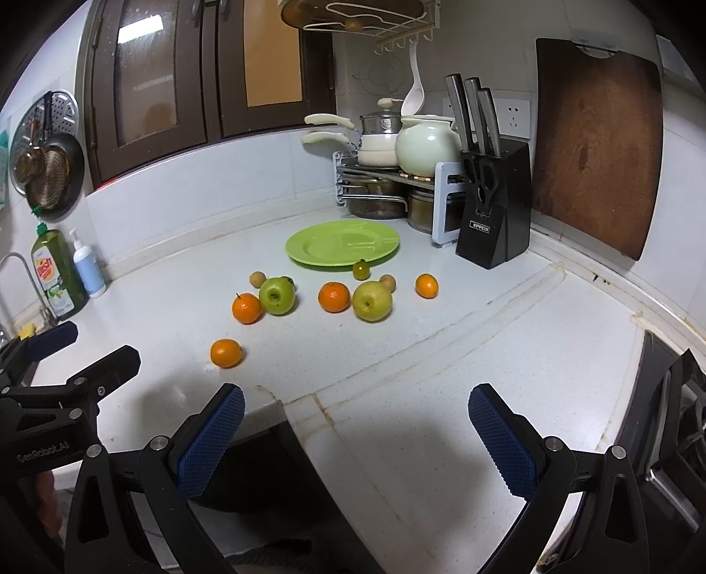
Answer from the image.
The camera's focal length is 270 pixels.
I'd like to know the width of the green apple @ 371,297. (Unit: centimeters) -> 4.9 cm
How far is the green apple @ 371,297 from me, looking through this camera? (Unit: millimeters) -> 323 mm
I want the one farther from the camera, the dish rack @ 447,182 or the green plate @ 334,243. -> the green plate
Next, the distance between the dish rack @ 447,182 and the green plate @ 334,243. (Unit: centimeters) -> 25.4 cm
